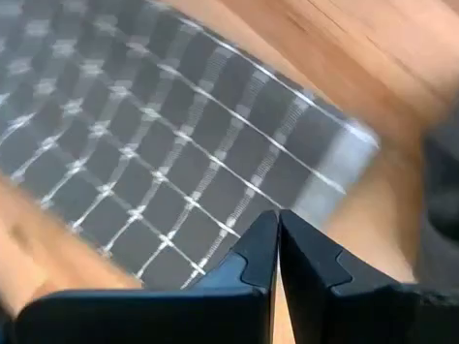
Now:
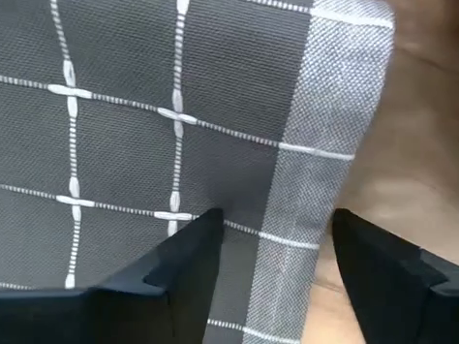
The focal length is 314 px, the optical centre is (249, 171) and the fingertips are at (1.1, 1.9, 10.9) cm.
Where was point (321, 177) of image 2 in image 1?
[326, 194]
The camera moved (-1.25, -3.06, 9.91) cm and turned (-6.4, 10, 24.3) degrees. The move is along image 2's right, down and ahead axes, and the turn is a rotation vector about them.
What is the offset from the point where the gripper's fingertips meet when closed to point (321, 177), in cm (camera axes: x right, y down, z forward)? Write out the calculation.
In image 1: (326, 194)
Lens distortion: small
Without the rotation = (326, 194) rotated by (6.4, -10, -24.3) degrees = (267, 138)
Shift in x = 267 - 321 = -54 px
Pixels from centre = 267 - 249 = 18 px
Depth = (focal length * move right - pixels from centre * move ahead) / shift = (314 * (-1.25) - 18 * 9.91) / (-54) = (-392.5 - 178.38) / (-54) = -570.88 / (-54) = 10.6 cm
Right of the camera = (x - centre x) * depth / focal length = (321 - 249) * 10.6 / 314 = 2.4 cm
Down from the camera = (y - centre y) * depth / focal length = (177 - 171) * 10.6 / 314 = 0.2 cm
Offset = (right, down, depth) - fingertips = (2.4, 0.2, 10.6) - (1.1, 1.9, 10.9) = (1.3, -1.7, -0.3) cm
Would closing now pinch that exact spot? maybe
